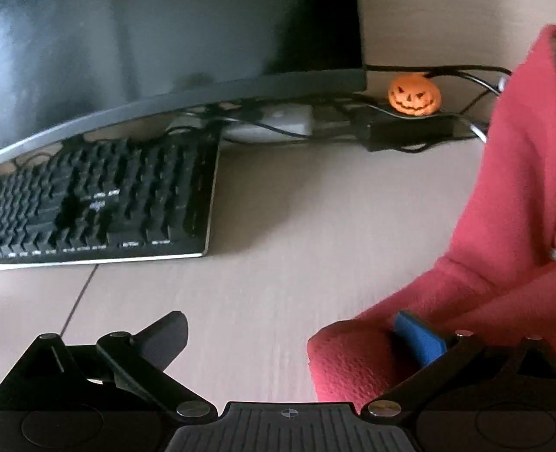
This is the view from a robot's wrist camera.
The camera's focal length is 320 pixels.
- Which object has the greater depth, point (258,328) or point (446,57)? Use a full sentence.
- Looking at point (258,328) and point (446,57), the one further back is point (446,57).
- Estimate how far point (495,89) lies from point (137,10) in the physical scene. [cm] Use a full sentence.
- Measured point to point, point (137,10) and point (495,89) are 37.9 cm apart.
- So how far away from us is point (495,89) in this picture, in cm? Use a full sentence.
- Looking through the camera, point (495,89) is about 28.8 cm away.
